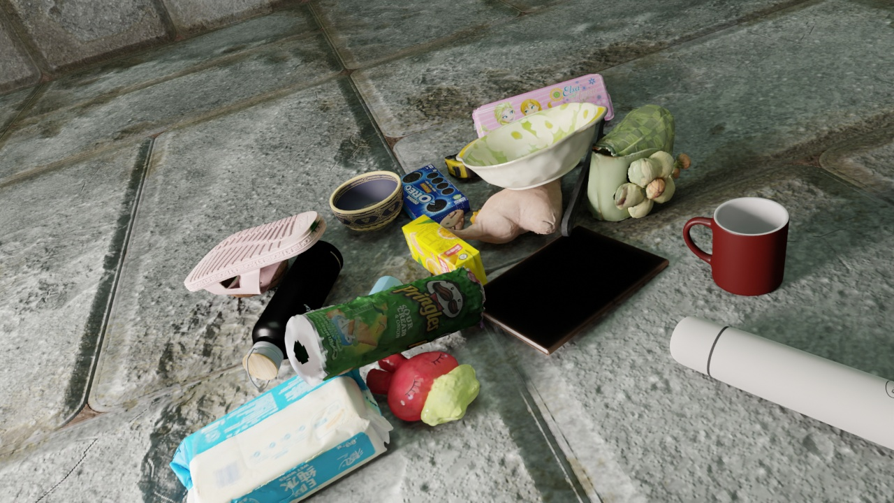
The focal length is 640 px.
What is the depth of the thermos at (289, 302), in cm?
81.0
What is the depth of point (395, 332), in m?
0.645
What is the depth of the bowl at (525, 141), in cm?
86.5
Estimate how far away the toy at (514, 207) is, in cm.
93.8
